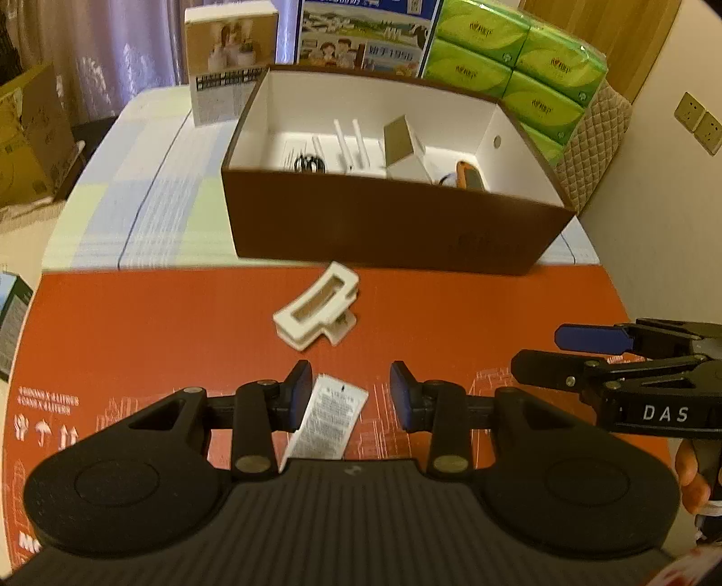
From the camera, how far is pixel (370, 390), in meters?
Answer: Estimated at 0.285 meters.
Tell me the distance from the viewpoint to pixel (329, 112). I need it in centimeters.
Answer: Roughly 44.2 centimeters from the viewpoint.
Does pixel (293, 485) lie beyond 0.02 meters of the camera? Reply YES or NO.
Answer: YES.
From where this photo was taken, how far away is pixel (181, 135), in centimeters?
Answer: The depth is 43.9 centimeters.
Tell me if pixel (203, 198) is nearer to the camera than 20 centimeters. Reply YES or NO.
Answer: NO.
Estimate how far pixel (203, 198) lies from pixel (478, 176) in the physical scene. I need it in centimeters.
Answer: Somewhere around 34.9 centimeters.
